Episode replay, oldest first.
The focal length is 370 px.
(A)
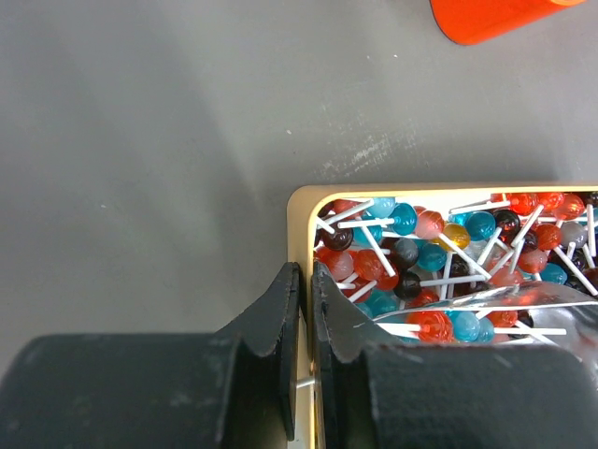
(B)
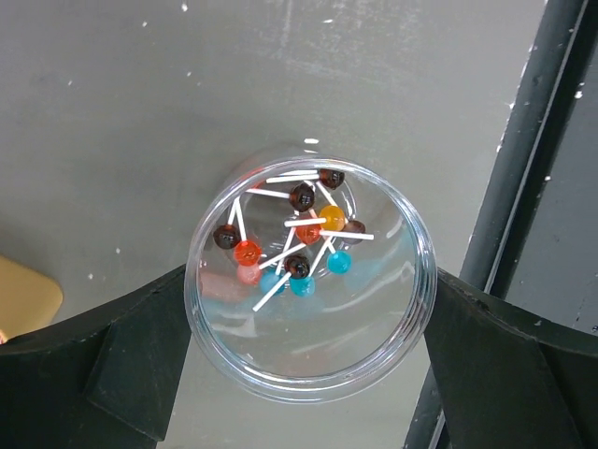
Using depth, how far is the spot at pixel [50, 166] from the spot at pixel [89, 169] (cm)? 1.8 cm
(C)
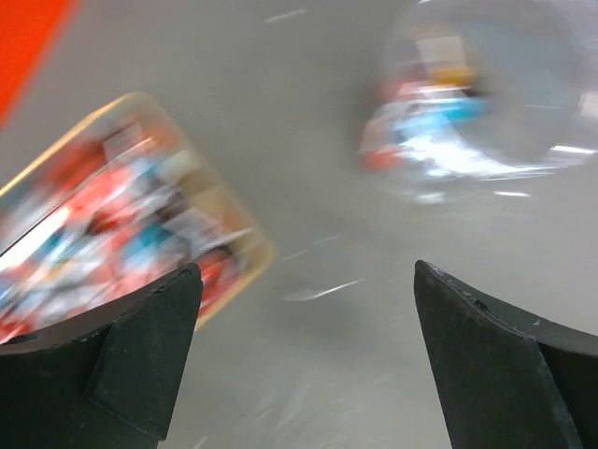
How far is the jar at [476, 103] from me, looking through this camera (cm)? 23.4 cm
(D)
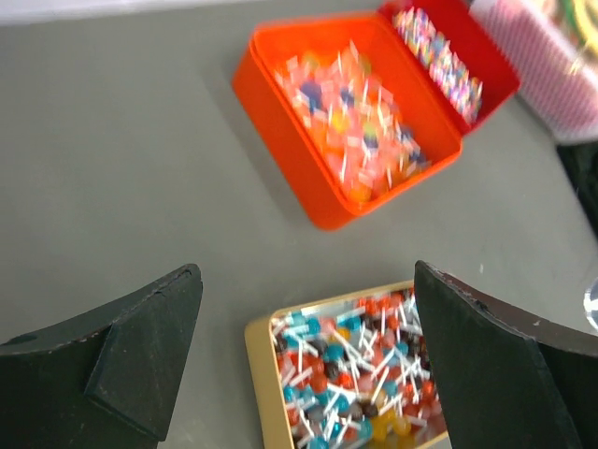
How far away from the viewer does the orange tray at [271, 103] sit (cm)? 31.4 cm
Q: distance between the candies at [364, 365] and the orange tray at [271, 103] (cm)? 23.4 cm
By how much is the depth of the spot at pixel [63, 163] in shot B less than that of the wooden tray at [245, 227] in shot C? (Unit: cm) 4.6 cm
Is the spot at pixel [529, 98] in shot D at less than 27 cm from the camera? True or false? false
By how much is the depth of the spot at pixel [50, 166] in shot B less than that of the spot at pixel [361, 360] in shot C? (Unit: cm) 4.1 cm
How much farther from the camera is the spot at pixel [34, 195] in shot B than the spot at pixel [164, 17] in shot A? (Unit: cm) 4.3 cm
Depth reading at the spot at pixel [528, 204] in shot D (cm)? 51.9 cm
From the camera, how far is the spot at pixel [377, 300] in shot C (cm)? 22.7 cm
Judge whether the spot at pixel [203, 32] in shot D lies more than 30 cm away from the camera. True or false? true
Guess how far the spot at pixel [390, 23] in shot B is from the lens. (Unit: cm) 19.5 cm
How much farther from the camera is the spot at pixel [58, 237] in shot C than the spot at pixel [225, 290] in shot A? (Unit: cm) 4.9 cm
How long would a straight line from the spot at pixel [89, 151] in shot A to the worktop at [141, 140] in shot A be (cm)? 2.0 cm
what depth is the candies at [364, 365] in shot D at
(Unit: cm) 29.9 cm
